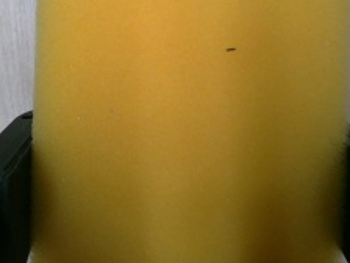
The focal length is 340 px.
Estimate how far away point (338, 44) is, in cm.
7.4
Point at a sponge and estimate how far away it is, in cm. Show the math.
Location: (194, 108)
Edges: (35, 104), (346, 114)
Size in pixels = sqrt((346 - 35)^2 + (114 - 104)^2) = 311 px
True size ≈ 7.0 cm
Depth = focal length * true size / size in pixels = 340 * 7.0 / 311 = 7.7 cm
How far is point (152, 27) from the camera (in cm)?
7.2
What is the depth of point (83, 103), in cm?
7.3
